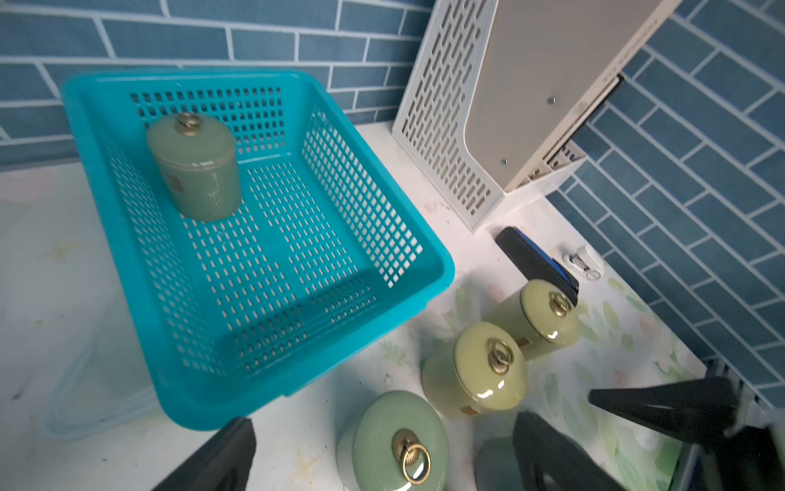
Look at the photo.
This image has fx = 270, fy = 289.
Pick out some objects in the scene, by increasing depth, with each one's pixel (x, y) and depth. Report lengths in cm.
- green ceramic jar: [399, 442]; 20.7 cm
- green ceramic jar: [483, 370]; 26.0 cm
- green ceramic jar: [194, 155]; 28.3 cm
- green ceramic jar: [541, 320]; 31.5 cm
- teal plastic basket: [323, 255]; 37.6 cm
- white perforated file holder: [430, 122]; 48.5 cm
- white plastic hook: [586, 261]; 51.2 cm

